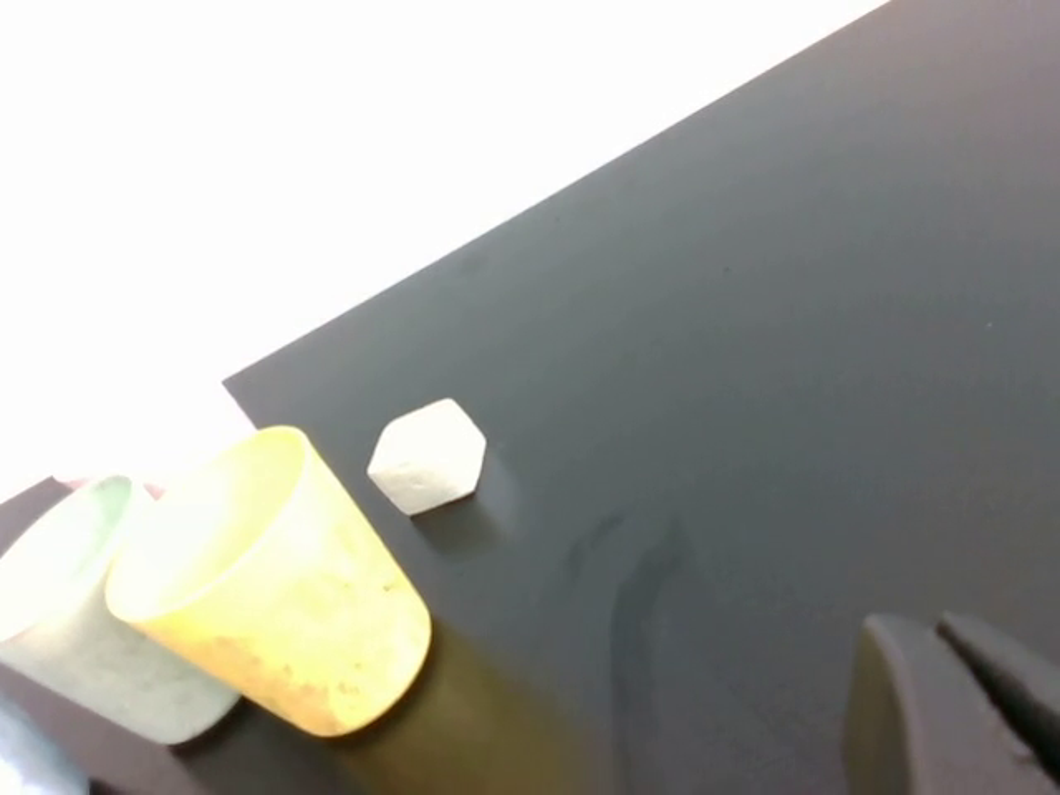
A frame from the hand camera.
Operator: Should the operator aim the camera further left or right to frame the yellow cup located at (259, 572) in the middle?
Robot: left
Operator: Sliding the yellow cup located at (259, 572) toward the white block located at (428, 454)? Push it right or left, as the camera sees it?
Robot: right
